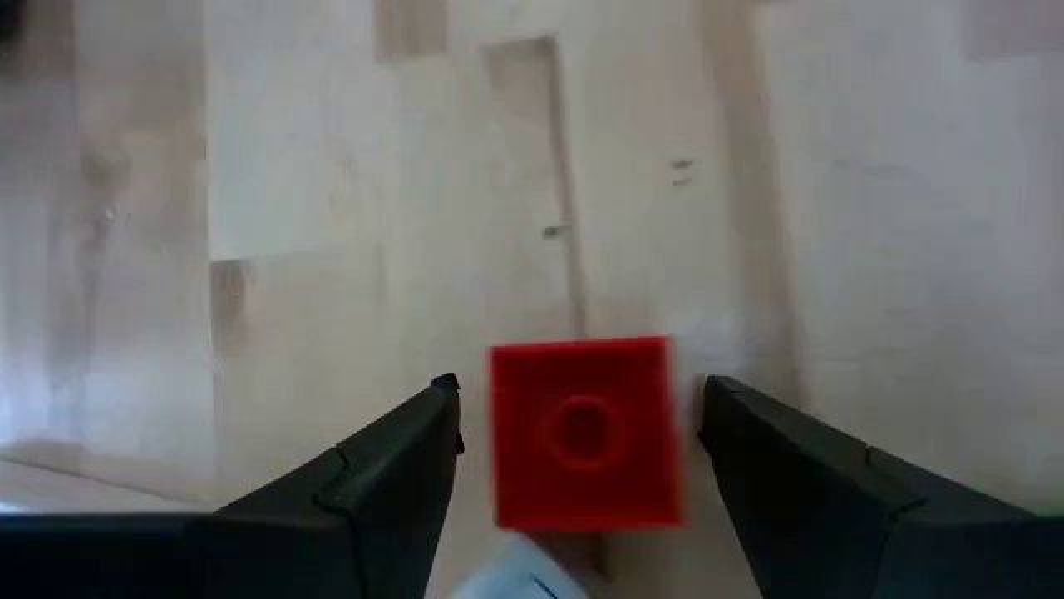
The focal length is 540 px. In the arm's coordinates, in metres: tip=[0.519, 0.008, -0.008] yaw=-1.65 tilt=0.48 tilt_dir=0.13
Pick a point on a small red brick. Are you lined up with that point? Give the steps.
Small red brick: at (586, 435)
Going straight down, the gripper lands at: (586, 398)
Offset right in the picture ≈ 0.000 m
Offset up in the picture ≈ -0.005 m
Picture right, in the arm's axes = (cos(yaw), sin(yaw)) = (cos(-1.65), sin(-1.65)) = (-0.079, -0.997)
Picture up, in the arm's axes = (-sin(yaw), cos(yaw)) = (0.997, -0.079)
Move = offset right * picture right + offset up * picture up = 0.000 * (-0.079, -0.997) + (-0.005) * (0.997, -0.079) = (-0.005, 0.000) m
Target = tip + move = (0.519, 0.008) + (-0.005, 0.000) = (0.514, 0.008) m
Distance to move = sqrt((-0.005)^2 + 0.000^2) = 0.005 m
Lined up (within 0.02 m)? 0.005 < 0.02, so yes
